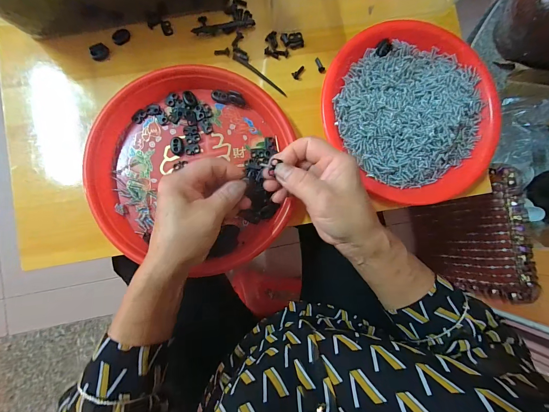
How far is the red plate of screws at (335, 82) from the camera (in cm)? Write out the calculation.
Edge pixels: (410, 20), (410, 206)
Real size across the line of sight ≈ 23.3 cm
Size in pixels = 206 - 20 = 186 px
Focal length ≈ 280 px
Distance from the camera = focal length · real size / size in pixels = 280 · 23.3 / 186 = 35.1 cm
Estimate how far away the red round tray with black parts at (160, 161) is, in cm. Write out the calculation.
Edge pixels: (87, 137), (297, 137)
Real size across the line of sight ≈ 24.5 cm
Size in pixels = 297 - 87 = 210 px
Distance from the camera = focal length · real size / size in pixels = 280 · 24.5 / 210 = 32.7 cm
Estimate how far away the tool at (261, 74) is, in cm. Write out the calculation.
Edge pixels: (232, 54), (286, 94)
Real size across the line of sight ≈ 8.5 cm
Size in pixels = √((286 - 232)² + (94 - 54)²) = 67 px
Distance from the camera = focal length · real size / size in pixels = 280 · 8.5 / 67 = 35.5 cm
